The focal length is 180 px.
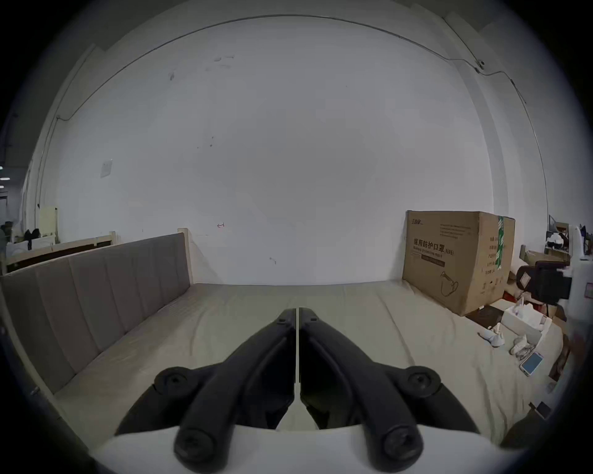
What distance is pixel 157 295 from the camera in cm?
67.3

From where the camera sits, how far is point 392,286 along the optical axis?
3.279 feet

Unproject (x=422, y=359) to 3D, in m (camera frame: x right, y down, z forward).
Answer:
(0.397, 0.387, 0.370)

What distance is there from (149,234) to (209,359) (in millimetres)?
1089

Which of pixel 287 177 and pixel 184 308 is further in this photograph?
pixel 287 177

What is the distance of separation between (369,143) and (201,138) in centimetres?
112.9

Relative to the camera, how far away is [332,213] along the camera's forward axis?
3.462 ft

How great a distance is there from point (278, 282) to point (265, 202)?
0.511 meters

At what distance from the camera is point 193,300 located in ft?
2.685

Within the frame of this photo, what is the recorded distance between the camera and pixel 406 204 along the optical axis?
105.6 centimetres

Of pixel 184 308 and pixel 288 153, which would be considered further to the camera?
pixel 288 153

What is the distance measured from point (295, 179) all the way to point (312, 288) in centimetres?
67.3

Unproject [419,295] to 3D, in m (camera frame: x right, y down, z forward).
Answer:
(0.708, 0.334, 0.815)

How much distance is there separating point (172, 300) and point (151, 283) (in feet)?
0.621

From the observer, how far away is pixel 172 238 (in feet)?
2.859

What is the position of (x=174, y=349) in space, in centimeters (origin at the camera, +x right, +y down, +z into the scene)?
(-42.3, 38.5, 42.8)

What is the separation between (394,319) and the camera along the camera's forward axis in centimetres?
63.4

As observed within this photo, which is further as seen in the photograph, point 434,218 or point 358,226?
point 358,226

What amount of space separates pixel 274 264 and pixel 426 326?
2.942ft

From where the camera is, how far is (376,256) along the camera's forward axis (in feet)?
3.609

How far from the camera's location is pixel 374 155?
100.5 cm
